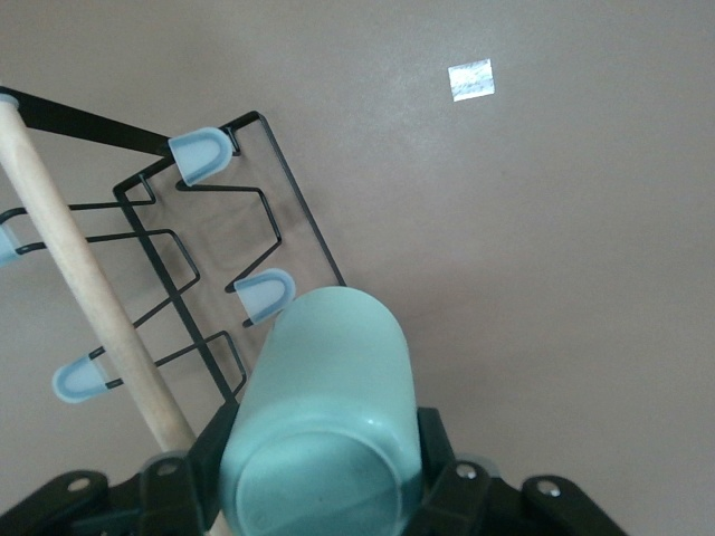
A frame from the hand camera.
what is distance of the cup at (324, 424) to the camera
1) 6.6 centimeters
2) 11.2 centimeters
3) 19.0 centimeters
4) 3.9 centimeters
2
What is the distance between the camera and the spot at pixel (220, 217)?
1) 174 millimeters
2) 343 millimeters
2
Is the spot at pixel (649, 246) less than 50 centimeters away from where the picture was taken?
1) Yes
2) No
1
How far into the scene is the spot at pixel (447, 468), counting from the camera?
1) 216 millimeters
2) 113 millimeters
2
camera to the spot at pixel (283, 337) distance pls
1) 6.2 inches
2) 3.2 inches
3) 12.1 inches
1
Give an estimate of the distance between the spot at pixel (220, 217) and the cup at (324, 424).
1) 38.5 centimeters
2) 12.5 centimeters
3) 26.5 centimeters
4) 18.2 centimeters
3
